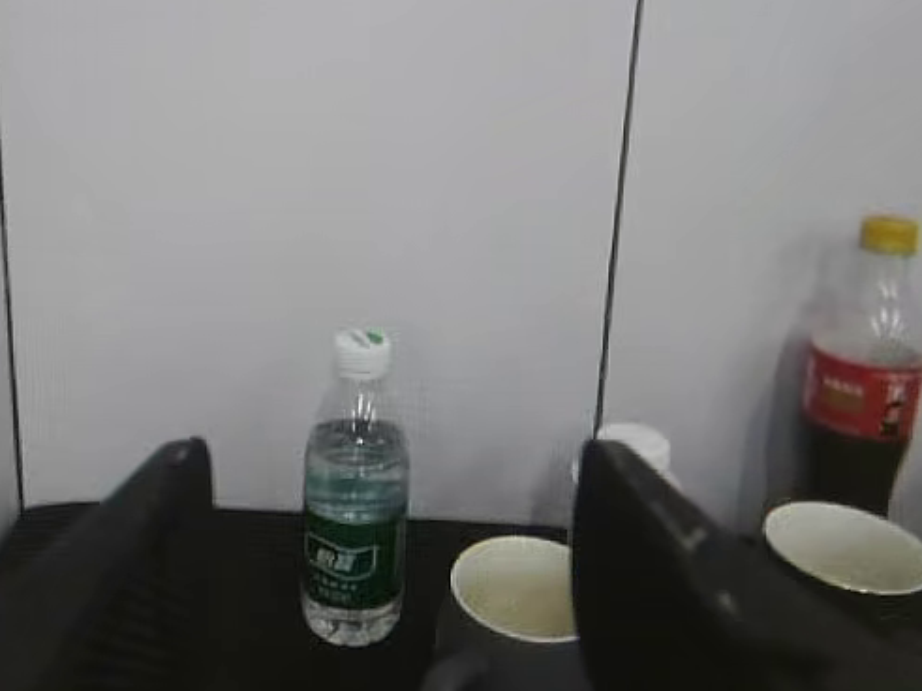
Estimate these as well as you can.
A grasp on the bottle at pixel 355,466 requires a jaw opening of about 5.7 cm.
The real-world length of the bottle at pixel 355,466 comes to approximately 17.4 cm.
Of the black mug at pixel 506,678 and the bottle at pixel 355,466, the one with the larger depth is the bottle.
